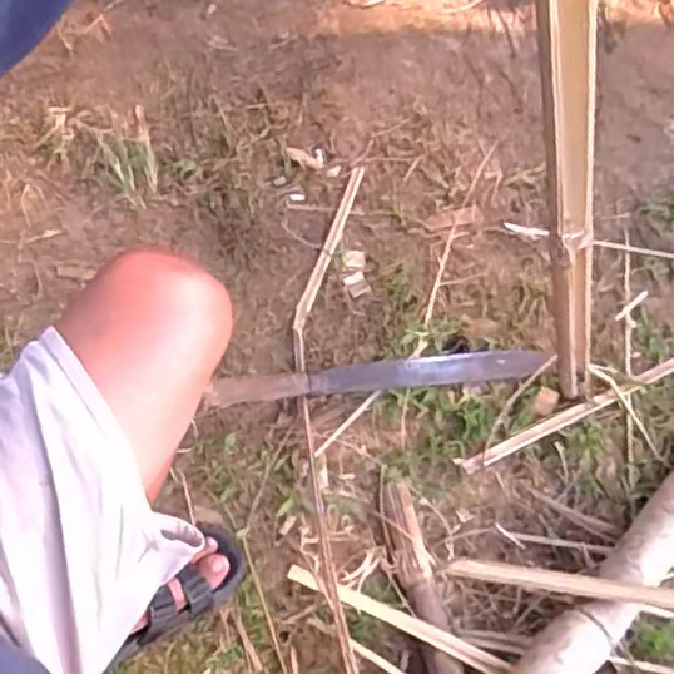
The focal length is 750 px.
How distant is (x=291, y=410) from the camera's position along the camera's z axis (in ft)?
3.115

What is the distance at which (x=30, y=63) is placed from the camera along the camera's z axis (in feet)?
3.880

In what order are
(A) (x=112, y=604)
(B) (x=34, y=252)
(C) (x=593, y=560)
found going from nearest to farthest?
1. (A) (x=112, y=604)
2. (C) (x=593, y=560)
3. (B) (x=34, y=252)

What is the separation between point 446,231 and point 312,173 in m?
0.215

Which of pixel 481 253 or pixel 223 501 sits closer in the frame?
pixel 223 501

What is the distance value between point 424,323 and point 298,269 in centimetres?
18.5

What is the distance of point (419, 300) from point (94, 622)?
61.2 cm

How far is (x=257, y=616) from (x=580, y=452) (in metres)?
0.440

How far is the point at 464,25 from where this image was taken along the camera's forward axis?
1.310 m

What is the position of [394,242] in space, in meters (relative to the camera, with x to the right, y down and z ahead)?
(0.078, -0.130, 1.080)

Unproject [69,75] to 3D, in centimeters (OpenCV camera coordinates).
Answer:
(-41.4, -39.9, 117.8)

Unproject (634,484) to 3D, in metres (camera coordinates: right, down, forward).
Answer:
(0.360, 0.182, 0.922)

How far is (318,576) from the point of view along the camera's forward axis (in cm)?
82.3

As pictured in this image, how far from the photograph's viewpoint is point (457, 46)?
4.198 ft

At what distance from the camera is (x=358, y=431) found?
0.950 meters

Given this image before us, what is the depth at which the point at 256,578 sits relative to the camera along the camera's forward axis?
84.3 centimetres

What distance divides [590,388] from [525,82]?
22.37 inches

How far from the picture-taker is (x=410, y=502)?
2.903ft

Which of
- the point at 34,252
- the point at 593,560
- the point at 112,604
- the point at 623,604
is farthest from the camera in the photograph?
the point at 34,252

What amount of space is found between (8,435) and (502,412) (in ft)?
2.021

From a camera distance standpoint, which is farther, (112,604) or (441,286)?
(441,286)

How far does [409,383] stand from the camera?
95.7cm

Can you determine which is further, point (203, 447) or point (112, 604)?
point (203, 447)
